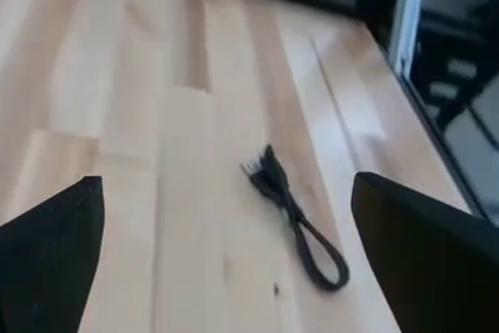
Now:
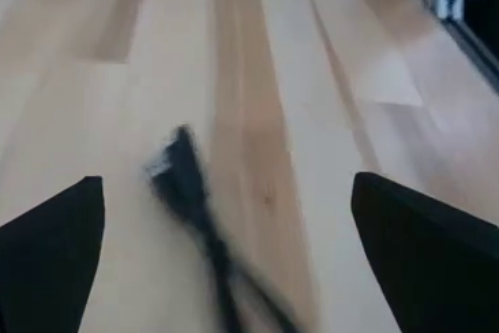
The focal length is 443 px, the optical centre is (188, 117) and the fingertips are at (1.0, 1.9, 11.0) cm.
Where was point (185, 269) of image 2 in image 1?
[276, 234]
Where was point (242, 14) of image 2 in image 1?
[273, 57]
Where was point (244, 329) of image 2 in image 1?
[314, 262]
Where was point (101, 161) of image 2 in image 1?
[217, 161]
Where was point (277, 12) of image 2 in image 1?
[295, 58]
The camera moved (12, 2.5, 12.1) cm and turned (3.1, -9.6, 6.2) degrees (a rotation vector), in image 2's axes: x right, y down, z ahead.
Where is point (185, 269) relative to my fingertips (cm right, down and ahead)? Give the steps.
Match in image 1: (276, 234)
Lens distortion: small
With the camera's turn undone = (276, 234) rotated by (-3.1, 9.6, -6.2) degrees = (373, 252)
Parallax in x = 373 − 185 = 188 px
Pixels from centre = 373 − 188 = 185 px
Depth = (focal length × move right − pixels from centre × move ahead) / parallax = (443 × 12 − 185 × 12.1) / 188 = (5316 − 2238.5) / 188 = 3077.5 / 188 = 16.4 cm
Right of the camera = (x − centre x) × depth / focal length = (185 − 188) × 16.4 / 443 = -0.1 cm
Down from the camera = (y − centre y) × depth / focal length = (269 − 117) × 16.4 / 443 = 5.6 cm
Offset = (right, down, depth) − fingertips = (-0.1, 5.6, 16.4) − (1.0, 1.9, 11.0) = (-1.1, 3.7, 5.4) cm
Is that point where the fingertips would close? no
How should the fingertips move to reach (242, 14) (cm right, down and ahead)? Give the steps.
Match in image 1: (273, 57)
Lens distortion: small
With the camera's turn undone = (273, 57) rotated by (-3.1, 9.6, -6.2) degrees = (346, 66)
Parallax in x = 346 − 242 = 104 px
Pixels from centre = 346 − 188 = 158 px
Depth = (focal length × move right − pixels from centre × move ahead) / parallax = (443 × 12 − 158 × 12.1) / 104 = (5316 − 1911.8) / 104 = 3404.2 / 104 = 32.7 cm
Right of the camera = (x − centre x) × depth / focal length = (242 − 188) × 32.7 / 443 = 4.0 cm
Down from the camera = (y − centre y) × depth / focal length = (14 − 117) × 32.7 / 443 = -7.6 cm
Offset = (right, down, depth) − fingertips = (4.0, -7.6, 32.7) − (1.0, 1.9, 11.0) = (3.0, -9.5, 21.7) cm
Is that point where the fingertips would close? no
